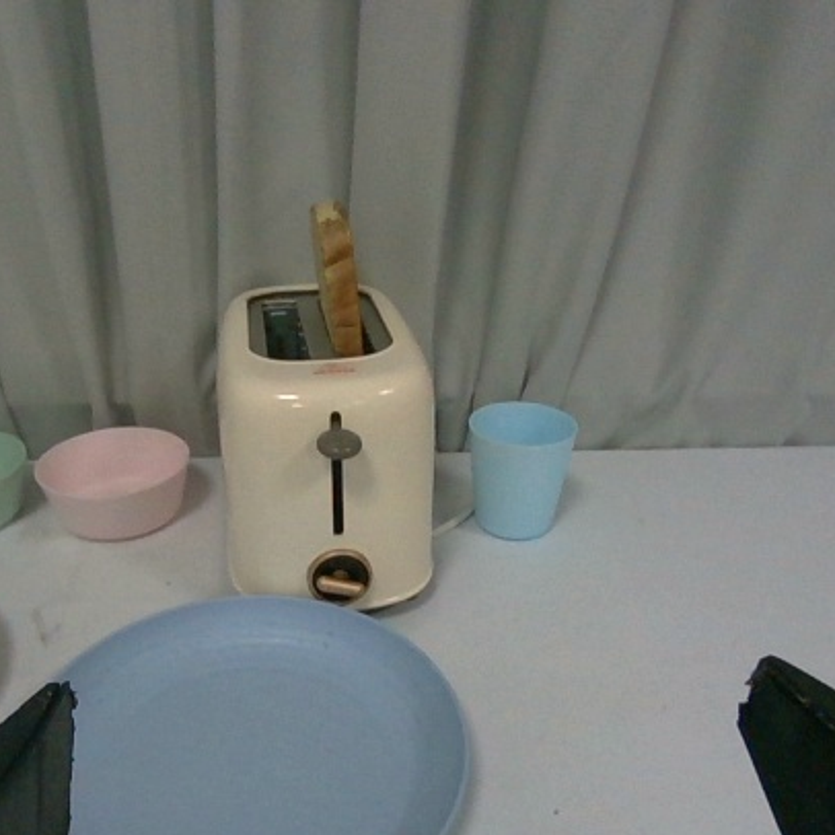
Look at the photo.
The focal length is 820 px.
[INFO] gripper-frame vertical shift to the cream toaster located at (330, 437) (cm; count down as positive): 12.2
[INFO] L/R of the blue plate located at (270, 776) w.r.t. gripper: left
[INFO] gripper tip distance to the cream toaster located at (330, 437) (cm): 35.0
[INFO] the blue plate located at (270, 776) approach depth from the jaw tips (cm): 21.2
